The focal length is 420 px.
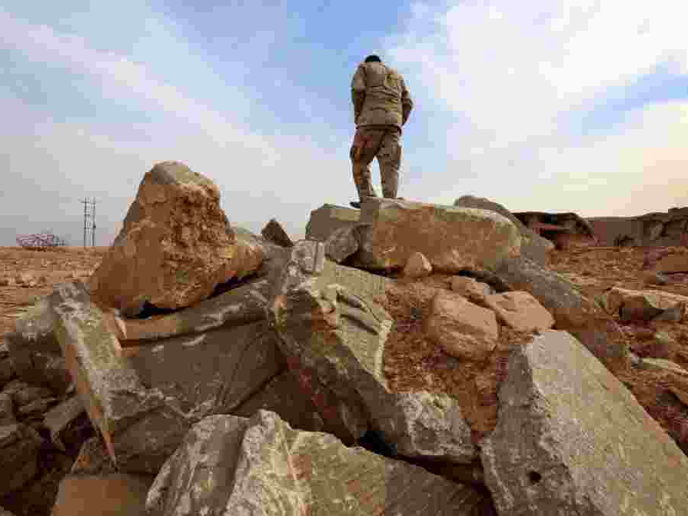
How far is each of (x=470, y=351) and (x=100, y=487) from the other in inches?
70.2

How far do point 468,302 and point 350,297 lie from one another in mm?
656

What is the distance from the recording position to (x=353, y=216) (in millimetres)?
4300

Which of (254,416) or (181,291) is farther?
(181,291)

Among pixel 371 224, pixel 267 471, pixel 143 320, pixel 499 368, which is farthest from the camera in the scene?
pixel 371 224

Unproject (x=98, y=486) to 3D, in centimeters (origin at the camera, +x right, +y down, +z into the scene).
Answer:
(-112, 104, 191)

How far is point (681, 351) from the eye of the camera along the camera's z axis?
315 centimetres

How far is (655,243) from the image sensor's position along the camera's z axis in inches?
499

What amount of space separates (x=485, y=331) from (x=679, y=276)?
8.53m

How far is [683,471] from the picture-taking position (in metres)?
1.67

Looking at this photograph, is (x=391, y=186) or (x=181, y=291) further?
(x=391, y=186)

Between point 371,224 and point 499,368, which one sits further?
point 371,224

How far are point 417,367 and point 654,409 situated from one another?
56.1 inches

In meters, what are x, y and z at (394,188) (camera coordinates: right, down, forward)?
(0.60, -0.82, 4.93)

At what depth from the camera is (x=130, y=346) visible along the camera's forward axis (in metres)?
2.22

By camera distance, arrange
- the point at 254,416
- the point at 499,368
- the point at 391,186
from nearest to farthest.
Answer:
the point at 254,416, the point at 499,368, the point at 391,186

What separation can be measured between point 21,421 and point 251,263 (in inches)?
73.3

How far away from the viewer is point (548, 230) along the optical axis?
477 inches

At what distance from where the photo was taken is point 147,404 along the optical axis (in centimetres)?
200

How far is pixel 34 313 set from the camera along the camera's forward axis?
3140 millimetres

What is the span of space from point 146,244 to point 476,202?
434 centimetres

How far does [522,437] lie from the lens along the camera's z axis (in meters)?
1.47

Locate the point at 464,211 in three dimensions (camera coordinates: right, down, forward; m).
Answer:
(0.84, -0.32, 2.88)
